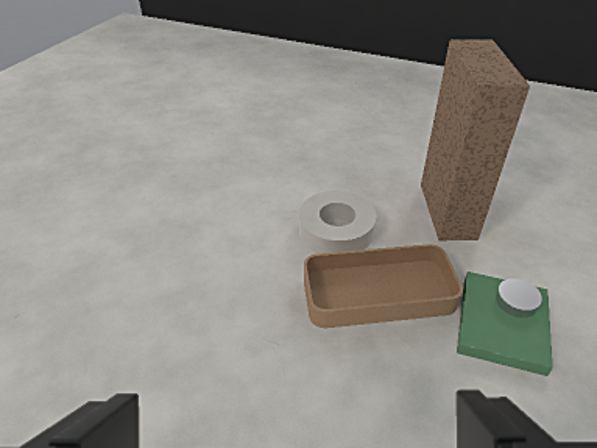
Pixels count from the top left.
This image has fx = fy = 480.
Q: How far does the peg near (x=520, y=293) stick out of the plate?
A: about 0.9 cm
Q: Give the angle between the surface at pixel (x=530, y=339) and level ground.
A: about 0 deg
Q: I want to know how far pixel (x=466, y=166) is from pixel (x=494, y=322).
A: about 11.9 cm
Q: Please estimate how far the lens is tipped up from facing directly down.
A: about 49 deg
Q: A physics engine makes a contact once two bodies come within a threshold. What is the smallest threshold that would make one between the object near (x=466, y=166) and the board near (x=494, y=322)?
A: about 4.6 cm
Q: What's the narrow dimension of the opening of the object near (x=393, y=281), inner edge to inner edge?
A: about 5.4 cm
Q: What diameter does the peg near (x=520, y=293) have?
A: about 3.1 cm
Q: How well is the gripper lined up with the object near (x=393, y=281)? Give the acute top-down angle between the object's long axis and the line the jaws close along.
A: about 8 deg
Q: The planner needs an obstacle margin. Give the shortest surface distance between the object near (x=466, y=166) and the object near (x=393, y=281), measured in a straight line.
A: about 2.7 cm
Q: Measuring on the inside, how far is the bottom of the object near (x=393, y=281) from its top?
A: about 1.7 cm
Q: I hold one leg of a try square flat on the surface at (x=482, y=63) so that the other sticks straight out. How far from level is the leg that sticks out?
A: about 90 deg
